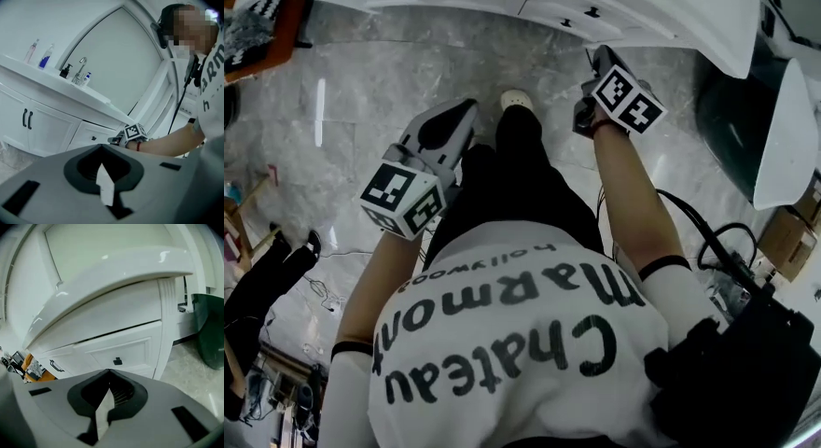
Which one's nearer, the spot at x=116, y=55 or the drawer located at x=94, y=136?
Answer: the drawer located at x=94, y=136
how far away is the vanity located at x=50, y=127 from the camera in this shot
Give it in cm.
Answer: 27.6 cm
For my depth test, please say which of the spot at x=58, y=98 and the spot at x=116, y=85 is the farther object.
Answer: the spot at x=116, y=85
